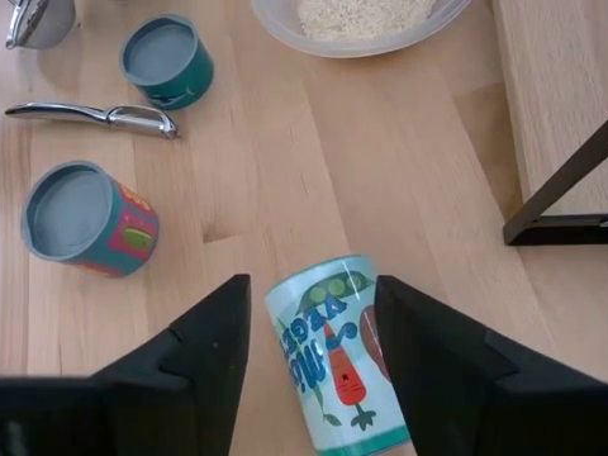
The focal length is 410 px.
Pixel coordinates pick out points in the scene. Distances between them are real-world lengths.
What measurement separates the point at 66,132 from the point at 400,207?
0.899 ft

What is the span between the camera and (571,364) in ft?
0.73

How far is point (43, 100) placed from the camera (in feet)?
1.13

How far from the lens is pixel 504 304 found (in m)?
0.24

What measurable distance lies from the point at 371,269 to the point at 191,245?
5.18 inches

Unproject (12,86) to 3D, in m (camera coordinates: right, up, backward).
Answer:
(-0.266, 0.129, -0.356)

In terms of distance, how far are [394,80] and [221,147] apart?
133 millimetres

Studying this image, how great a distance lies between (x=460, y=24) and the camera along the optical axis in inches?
11.79

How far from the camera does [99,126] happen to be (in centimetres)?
32.6

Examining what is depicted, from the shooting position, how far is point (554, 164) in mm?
213

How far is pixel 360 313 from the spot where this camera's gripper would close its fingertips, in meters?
0.09

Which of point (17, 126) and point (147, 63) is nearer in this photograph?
point (147, 63)

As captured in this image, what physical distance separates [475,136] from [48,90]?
0.35 meters

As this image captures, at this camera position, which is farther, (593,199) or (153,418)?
(593,199)

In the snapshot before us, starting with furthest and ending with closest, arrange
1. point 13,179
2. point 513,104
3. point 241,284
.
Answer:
point 13,179
point 513,104
point 241,284

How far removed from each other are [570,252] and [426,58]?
0.518 feet

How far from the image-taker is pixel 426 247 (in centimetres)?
25.4

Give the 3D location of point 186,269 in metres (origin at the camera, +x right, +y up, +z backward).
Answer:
(-0.080, -0.028, -0.275)

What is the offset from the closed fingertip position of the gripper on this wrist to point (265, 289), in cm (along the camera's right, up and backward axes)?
(-2.9, -2.1, -15.2)

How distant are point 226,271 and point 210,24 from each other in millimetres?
212

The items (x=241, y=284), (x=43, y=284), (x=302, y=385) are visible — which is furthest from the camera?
(x=43, y=284)

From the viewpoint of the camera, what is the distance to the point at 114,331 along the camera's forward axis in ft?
0.88

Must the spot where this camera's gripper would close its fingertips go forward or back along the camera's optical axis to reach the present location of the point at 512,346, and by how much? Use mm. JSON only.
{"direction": "back", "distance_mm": 40}

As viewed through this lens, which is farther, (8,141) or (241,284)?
(8,141)

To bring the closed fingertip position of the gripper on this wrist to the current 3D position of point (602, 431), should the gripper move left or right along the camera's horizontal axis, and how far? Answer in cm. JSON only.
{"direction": "right", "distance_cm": 2.7}

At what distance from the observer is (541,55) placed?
0.23 meters

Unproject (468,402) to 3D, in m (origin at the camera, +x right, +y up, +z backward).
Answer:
(0.026, -0.028, -0.067)
